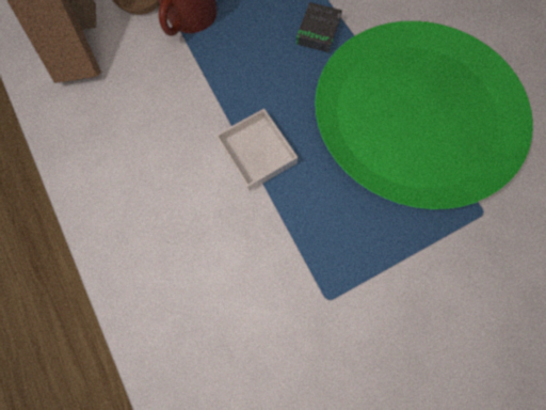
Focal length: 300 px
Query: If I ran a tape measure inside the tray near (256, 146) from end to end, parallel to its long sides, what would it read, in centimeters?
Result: 6.9 centimeters
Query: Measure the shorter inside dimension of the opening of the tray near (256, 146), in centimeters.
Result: 6.1 centimeters
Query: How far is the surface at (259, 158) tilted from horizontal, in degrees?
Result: 0°
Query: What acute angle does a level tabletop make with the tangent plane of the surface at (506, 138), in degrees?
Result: 25°
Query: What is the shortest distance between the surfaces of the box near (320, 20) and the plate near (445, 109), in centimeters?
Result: 1.3 centimeters
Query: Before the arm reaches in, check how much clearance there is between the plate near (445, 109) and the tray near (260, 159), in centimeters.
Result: 3.5 centimeters
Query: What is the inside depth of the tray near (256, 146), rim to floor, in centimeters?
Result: 1.4 centimeters
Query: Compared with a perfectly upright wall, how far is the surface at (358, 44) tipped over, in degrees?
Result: 61°
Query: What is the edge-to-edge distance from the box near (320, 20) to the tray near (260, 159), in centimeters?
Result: 11.3 centimeters
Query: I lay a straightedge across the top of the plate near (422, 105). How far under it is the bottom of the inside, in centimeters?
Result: 1.4 centimeters
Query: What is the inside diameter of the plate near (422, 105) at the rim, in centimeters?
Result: 24.3 centimeters
